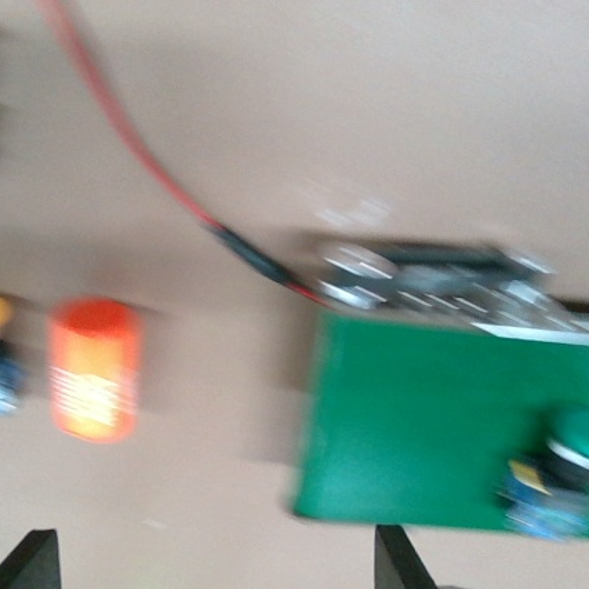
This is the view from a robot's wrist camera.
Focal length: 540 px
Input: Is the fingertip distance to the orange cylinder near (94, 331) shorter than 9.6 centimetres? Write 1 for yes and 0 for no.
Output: 0
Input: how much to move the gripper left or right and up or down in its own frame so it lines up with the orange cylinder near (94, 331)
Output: left by 8.3 centimetres; up by 5.2 centimetres
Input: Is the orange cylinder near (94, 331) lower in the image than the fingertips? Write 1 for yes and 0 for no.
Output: 0
